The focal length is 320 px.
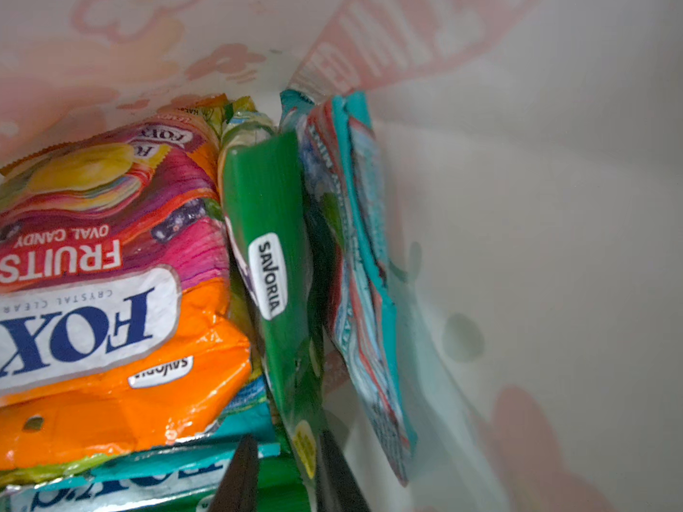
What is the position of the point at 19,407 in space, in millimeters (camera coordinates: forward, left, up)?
(90, 108, -48)

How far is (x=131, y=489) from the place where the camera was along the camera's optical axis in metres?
0.11

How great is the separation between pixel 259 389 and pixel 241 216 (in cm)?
6.0

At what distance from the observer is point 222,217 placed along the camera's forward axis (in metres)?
0.12

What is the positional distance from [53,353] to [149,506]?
68 millimetres

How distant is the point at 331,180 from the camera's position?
3.82 inches

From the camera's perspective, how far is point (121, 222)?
0.12m

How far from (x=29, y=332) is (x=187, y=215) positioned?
6.8 cm

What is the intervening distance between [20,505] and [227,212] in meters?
0.13

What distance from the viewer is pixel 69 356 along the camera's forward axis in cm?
9.7

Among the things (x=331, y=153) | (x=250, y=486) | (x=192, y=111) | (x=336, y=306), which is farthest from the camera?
(x=192, y=111)

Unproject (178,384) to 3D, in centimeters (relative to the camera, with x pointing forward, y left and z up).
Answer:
(10.0, 5.5, -4.1)

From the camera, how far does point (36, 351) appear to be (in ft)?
0.31

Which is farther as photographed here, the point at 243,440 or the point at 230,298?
the point at 230,298

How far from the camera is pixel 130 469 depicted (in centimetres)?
10.5

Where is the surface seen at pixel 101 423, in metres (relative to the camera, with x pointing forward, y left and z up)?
(0.093, 0.080, -0.052)

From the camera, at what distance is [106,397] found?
0.10 meters

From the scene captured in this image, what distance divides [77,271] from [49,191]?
0.129 feet

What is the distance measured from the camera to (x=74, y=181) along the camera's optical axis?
0.12 meters

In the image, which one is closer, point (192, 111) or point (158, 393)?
point (158, 393)

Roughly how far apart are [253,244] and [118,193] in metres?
0.07

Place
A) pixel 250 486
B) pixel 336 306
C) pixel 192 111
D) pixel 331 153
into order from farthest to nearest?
pixel 192 111 → pixel 336 306 → pixel 331 153 → pixel 250 486

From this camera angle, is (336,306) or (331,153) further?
(336,306)
